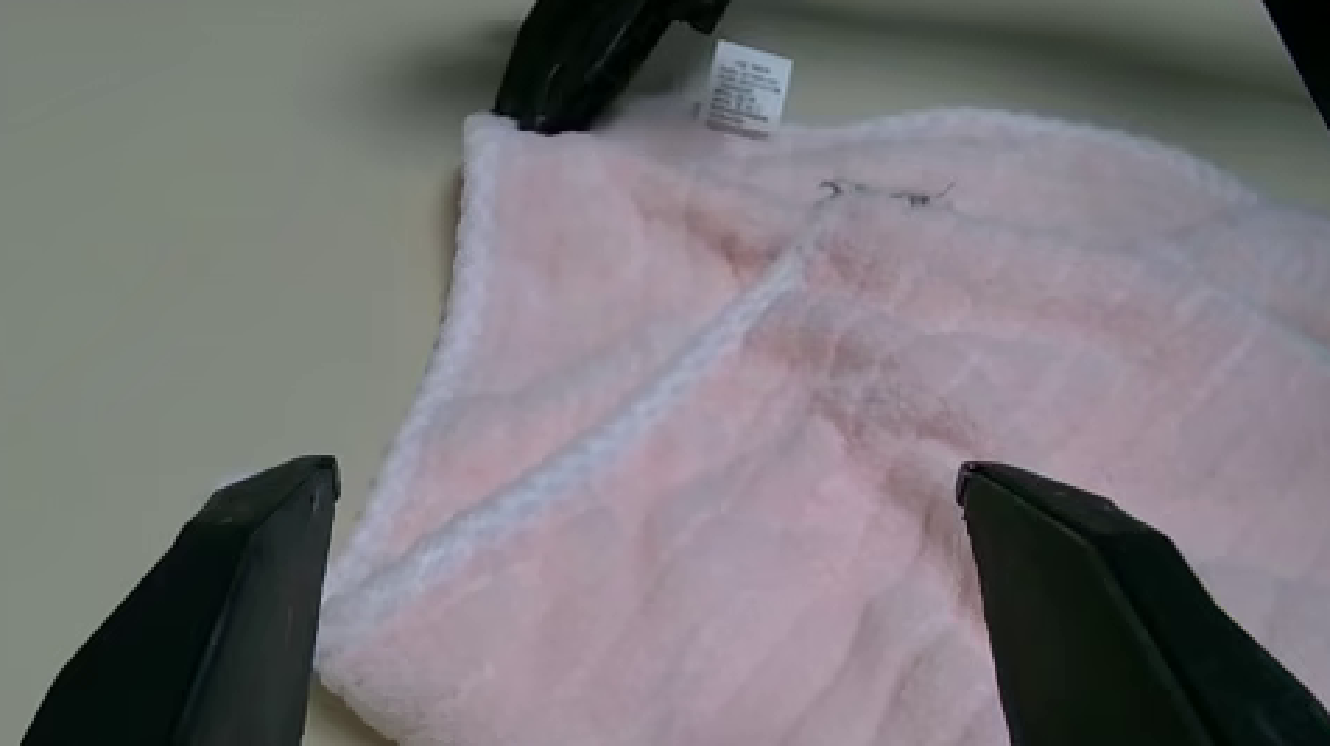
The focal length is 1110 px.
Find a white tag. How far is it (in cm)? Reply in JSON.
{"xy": [747, 85], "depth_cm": 35.8}
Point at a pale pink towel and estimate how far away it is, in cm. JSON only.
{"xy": [652, 599], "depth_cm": 22.5}
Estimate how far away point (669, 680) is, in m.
0.215
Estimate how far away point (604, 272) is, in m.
0.295
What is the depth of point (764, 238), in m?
0.316
